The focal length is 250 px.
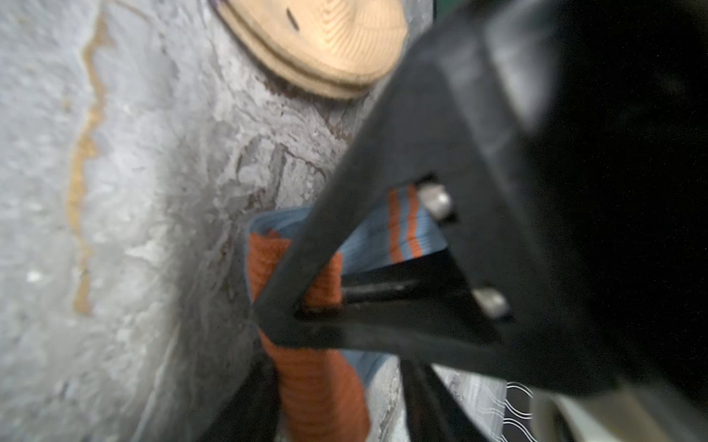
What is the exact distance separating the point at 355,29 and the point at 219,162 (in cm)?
6.6

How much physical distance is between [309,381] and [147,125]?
0.081m

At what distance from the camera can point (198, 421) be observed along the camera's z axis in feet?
0.258

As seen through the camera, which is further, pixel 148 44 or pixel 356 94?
pixel 356 94

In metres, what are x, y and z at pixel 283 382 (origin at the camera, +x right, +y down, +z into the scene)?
(-0.017, 0.045, 0.071)

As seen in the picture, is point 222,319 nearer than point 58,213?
No

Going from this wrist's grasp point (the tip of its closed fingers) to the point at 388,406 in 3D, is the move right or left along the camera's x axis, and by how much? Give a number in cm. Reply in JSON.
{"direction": "right", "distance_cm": 3.2}

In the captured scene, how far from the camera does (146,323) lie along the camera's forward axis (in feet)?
0.219

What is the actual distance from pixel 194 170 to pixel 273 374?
0.062m

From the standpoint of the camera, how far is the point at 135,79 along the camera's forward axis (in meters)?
0.060

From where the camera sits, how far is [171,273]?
0.229ft

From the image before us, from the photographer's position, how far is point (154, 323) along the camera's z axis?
2.68 inches

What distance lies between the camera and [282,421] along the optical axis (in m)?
0.062

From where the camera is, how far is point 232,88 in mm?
76

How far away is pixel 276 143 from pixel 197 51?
3.1cm

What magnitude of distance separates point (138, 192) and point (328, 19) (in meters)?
0.077

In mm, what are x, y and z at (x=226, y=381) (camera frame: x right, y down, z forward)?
(-39, 53, 84)

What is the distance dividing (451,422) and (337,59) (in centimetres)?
9.6

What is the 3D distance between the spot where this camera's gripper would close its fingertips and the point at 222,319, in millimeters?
44

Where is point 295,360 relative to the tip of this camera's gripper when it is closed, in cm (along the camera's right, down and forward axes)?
(-1.3, -0.8, -1.7)

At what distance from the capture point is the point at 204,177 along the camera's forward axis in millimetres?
73

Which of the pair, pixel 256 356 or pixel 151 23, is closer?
pixel 151 23

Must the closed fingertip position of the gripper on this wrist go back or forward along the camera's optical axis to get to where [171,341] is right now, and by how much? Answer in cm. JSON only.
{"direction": "back", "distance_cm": 2.3}

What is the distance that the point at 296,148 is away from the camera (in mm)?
94

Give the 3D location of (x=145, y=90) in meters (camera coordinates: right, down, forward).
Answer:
(-0.049, -0.029, 0.062)
